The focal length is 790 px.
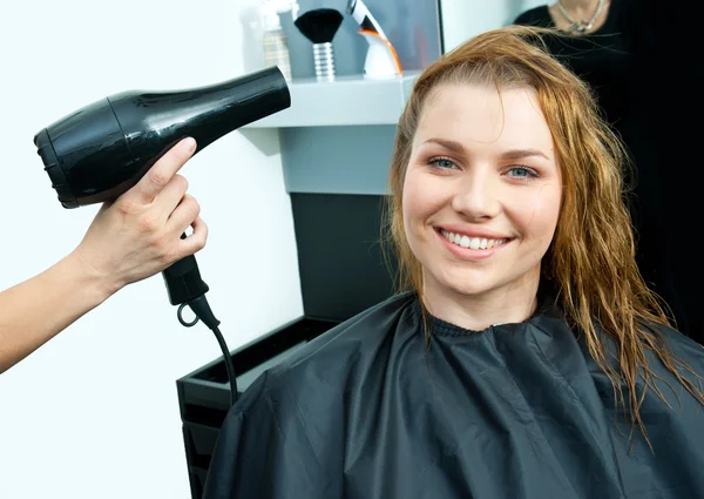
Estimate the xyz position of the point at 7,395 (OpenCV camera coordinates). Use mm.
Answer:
(-861, 364, 1978)

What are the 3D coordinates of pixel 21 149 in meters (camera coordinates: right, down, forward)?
(-0.83, -0.25, 1.98)

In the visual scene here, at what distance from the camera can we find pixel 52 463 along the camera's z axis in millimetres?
2115

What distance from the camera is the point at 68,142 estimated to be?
1187 mm

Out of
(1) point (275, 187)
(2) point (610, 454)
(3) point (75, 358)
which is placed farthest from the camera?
(1) point (275, 187)

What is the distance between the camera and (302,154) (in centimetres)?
279

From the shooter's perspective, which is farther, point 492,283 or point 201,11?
point 201,11

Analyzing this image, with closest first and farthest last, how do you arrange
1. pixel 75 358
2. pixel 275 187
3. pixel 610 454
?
pixel 610 454
pixel 75 358
pixel 275 187

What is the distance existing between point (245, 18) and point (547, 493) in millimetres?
1868

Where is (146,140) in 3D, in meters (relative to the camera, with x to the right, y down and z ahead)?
(-0.32, -0.17, 1.22)

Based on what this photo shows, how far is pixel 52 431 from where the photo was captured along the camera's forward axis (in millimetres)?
2102

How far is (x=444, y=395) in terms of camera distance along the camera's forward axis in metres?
1.41

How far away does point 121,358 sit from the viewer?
89.0 inches

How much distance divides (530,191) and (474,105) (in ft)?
0.59

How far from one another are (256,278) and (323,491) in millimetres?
1445

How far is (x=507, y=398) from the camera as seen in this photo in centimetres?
140

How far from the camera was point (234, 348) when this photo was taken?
267 cm

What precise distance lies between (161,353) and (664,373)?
148 cm

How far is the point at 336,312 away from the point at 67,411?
1.09m

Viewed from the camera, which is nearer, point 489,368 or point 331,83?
point 489,368

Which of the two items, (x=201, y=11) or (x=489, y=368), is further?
(x=201, y=11)

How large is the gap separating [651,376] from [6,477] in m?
1.57

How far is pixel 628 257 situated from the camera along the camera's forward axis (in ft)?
5.32
